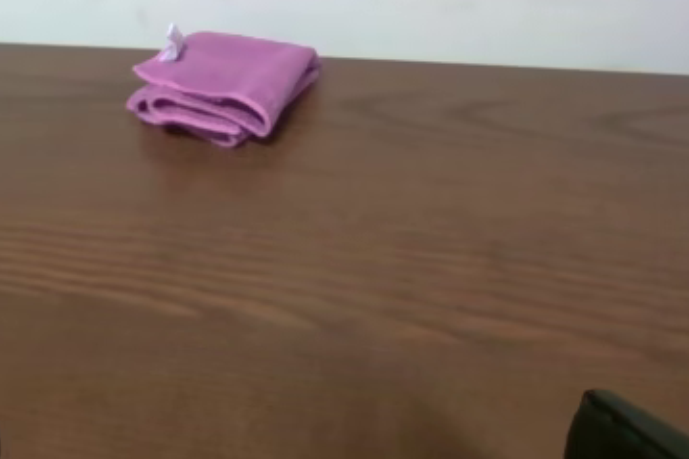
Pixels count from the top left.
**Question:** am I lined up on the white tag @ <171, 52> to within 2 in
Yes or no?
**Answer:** No

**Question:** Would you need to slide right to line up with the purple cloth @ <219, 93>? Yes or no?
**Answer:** No

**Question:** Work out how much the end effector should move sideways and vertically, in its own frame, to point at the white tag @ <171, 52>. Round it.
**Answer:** The gripper should go 9 cm left and 4 cm down.

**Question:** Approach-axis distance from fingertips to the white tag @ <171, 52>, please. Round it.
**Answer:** Approx. 43 cm.

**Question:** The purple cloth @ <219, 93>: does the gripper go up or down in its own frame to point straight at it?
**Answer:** Move the gripper down.

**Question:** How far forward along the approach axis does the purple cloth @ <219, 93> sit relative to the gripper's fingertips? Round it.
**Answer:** Estimated 37 cm.

